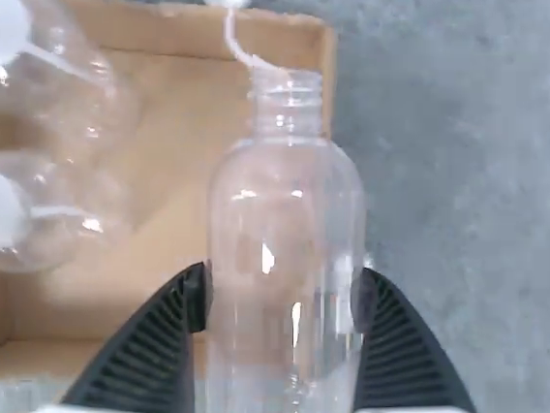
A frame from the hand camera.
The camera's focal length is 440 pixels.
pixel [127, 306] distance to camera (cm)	27
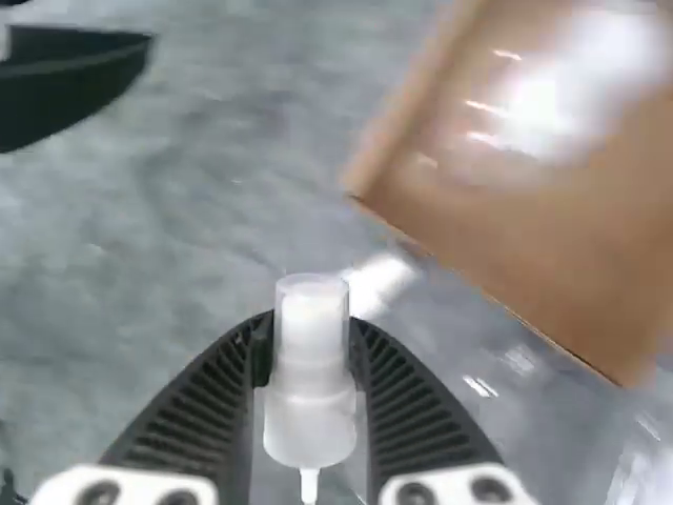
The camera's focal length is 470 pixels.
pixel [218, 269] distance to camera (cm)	30
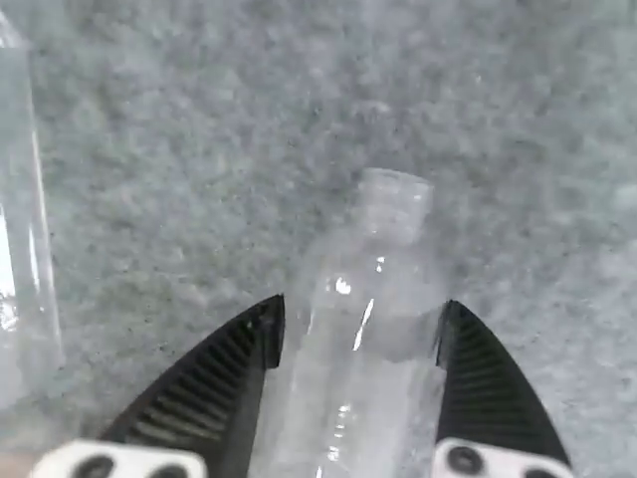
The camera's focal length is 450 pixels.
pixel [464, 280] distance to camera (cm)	15
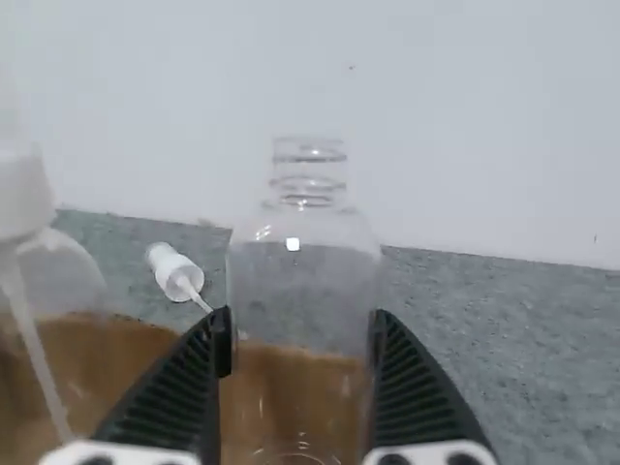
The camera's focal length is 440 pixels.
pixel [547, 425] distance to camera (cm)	22
